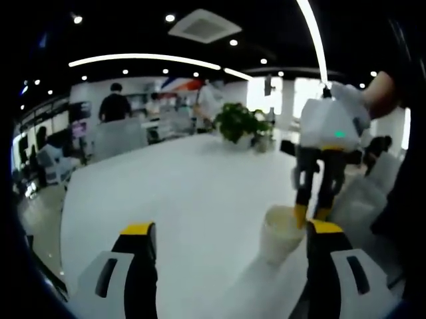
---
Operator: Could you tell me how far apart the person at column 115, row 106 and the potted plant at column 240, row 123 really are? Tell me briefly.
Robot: I'd say 2.150 m.
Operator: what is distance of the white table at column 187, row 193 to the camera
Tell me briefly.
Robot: I'd say 0.455 m.
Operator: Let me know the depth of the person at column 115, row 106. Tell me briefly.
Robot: Its depth is about 1.581 m.
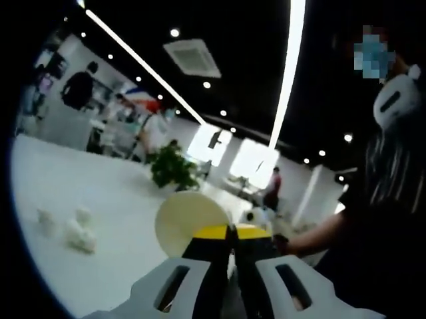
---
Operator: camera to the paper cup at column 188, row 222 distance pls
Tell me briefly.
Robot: Depth: 0.106 m.
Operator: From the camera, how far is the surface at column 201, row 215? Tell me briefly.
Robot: It's 0.106 m away.
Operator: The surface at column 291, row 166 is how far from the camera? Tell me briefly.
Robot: Around 4.952 m.
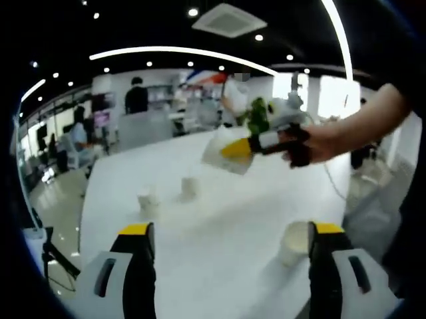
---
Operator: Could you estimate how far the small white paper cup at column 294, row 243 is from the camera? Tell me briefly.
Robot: Depth: 0.180 m.
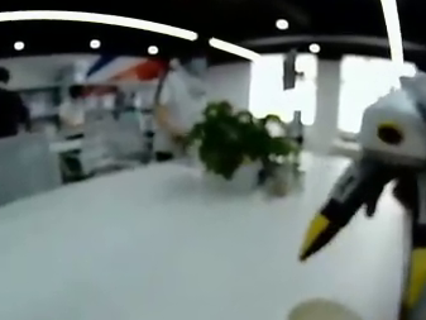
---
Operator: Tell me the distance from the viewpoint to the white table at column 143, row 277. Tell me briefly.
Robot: The depth is 0.418 m.
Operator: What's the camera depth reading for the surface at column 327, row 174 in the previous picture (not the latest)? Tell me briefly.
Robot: Its depth is about 0.581 m.
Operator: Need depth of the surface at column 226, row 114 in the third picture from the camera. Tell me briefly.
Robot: It's 1.627 m away.
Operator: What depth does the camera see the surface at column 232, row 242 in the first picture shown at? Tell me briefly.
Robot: Around 0.281 m.
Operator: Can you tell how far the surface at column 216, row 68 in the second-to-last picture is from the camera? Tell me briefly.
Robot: Maybe 4.851 m.
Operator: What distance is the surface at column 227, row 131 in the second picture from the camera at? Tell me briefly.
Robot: It's about 5.664 m away.
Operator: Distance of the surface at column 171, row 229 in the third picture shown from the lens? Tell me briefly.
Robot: 0.314 m from the camera.
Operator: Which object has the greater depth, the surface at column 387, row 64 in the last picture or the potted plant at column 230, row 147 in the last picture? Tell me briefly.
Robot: The surface at column 387, row 64 in the last picture sits farther back.
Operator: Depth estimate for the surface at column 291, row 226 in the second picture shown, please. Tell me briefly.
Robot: The depth is 4.016 m.
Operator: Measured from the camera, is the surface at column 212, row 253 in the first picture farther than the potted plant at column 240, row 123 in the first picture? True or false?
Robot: False.
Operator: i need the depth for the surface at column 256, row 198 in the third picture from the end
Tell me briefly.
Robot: 3.175 m.
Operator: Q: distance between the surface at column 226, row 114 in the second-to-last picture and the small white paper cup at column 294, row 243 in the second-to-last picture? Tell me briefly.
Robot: 1.617 m
